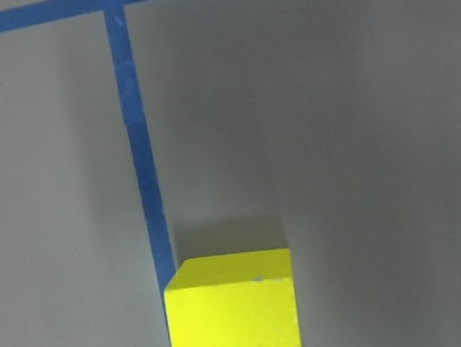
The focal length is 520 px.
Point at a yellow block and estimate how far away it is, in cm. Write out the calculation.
Location: (232, 316)
Edges: (171, 337), (297, 323)
Size in the image = √((297 − 171)² + (337 − 323)²) = 127 px
Actual size ≈ 5.0 cm
Distance from the camera = focal length × actual size ÷ size in the image = 520 × 5.0 ÷ 127 = 20.5 cm
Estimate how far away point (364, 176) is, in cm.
23.8
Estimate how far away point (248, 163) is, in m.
0.242
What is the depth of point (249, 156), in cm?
24.2
